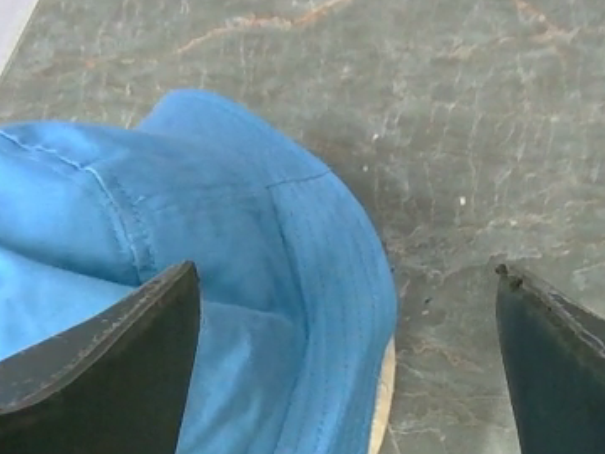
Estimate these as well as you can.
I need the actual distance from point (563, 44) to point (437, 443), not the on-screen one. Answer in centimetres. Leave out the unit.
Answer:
26.4
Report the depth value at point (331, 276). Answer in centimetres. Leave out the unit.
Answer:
28.4
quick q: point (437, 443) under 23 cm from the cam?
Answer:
Nope
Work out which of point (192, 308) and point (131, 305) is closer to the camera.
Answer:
point (131, 305)
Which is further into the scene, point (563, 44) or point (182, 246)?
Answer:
point (563, 44)
